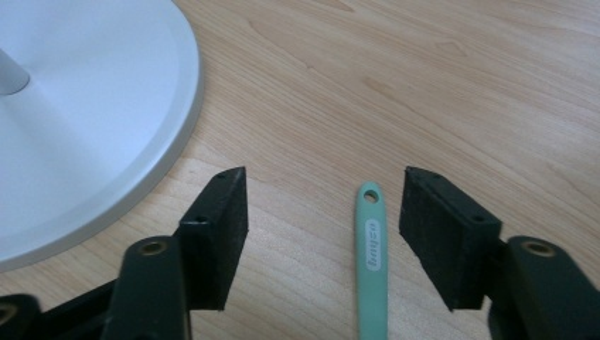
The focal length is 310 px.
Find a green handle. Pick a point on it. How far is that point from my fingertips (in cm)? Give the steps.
Where the fingertips would meet: at (323, 187), depth ≈ 11.2 cm
Green handle: at (371, 223), depth ≈ 15.1 cm
Ahead = object depth − fingertip depth = 15.1 − 11.2 = 3.9 cm
Right of the fingertips ≈ 2.6 cm
Down from the fingertips ≈ 2.0 cm
Straight-line distance = √(ahead² + right² + down²) = √(3.9² + 2.6² + 2.0²) = 5.1 cm
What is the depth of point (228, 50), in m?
0.203
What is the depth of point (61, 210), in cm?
14.5
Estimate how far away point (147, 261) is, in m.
0.062
